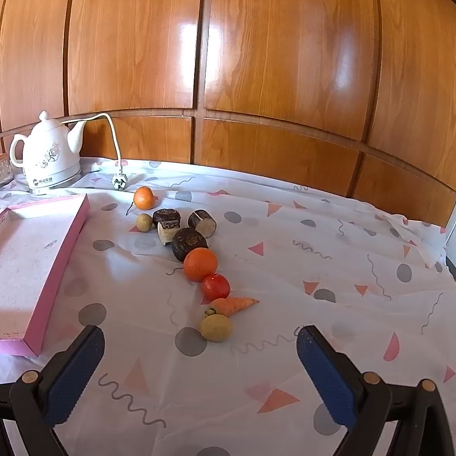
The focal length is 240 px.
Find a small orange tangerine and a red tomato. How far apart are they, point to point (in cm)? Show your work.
Small orange tangerine: at (143, 198), depth: about 37.9 cm
Red tomato: at (216, 287), depth: about 24.7 cm
Difference across the image: about 16.9 cm
Depth difference = 37.9 - 24.7 = 13.2 cm
Distance = sqrt(difference across the image^2 + depth difference^2) = sqrt(16.9^2 + 13.2^2) = 21.4 cm
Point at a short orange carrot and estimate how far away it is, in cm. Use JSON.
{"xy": [236, 305], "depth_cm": 23.8}
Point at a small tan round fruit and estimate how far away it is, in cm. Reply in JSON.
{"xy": [143, 222], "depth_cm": 33.7}
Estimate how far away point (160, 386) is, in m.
0.171
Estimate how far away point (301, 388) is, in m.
0.172
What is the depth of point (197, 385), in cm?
17.6
